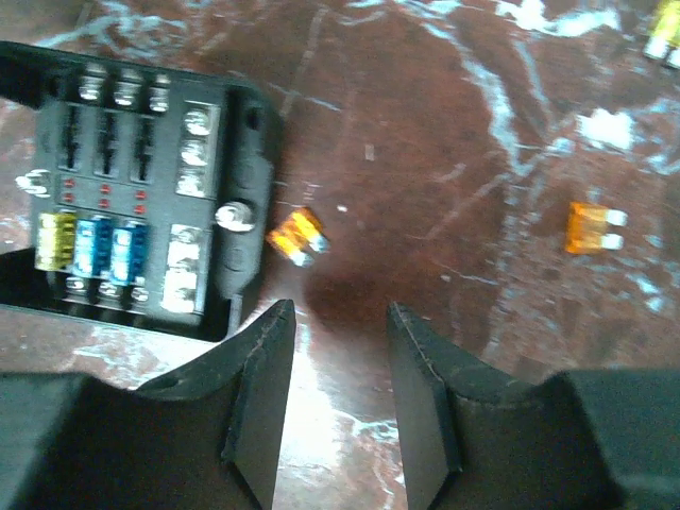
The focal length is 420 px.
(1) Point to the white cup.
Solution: Can't see any white cup
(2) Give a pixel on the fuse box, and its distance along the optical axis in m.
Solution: (139,191), 0.14 m
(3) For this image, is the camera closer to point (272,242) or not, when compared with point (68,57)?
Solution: No
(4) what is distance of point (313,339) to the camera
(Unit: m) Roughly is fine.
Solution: 0.17 m
